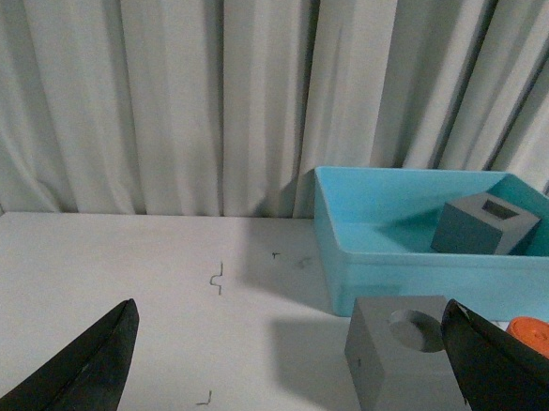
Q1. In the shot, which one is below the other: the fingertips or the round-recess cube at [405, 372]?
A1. The round-recess cube at [405, 372]

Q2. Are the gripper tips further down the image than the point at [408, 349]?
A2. No

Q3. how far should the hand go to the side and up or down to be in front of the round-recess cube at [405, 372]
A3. 4.6 in right, then 7.1 in down

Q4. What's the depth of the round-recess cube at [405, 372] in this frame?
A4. Roughly 11.6 in

